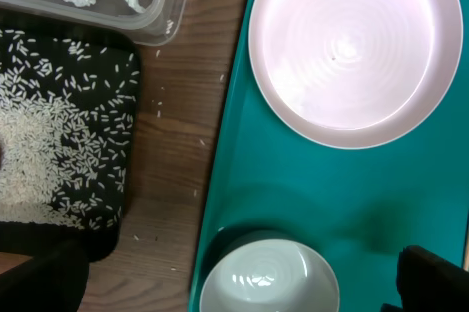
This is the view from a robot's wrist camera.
How should the jaws travel relative to themselves to get to the small white bowl at pixel 270,282?
[1] 2.7 centimeters to the left; 19.3 centimeters down; 15.7 centimeters forward
[2] 2.7 centimeters to the right; 19.3 centimeters down; 15.7 centimeters forward
[3] 2.7 centimeters to the left; 19.3 centimeters up; 15.7 centimeters forward
[4] 2.7 centimeters to the right; 19.3 centimeters up; 15.7 centimeters forward
-> [2] 2.7 centimeters to the right; 19.3 centimeters down; 15.7 centimeters forward
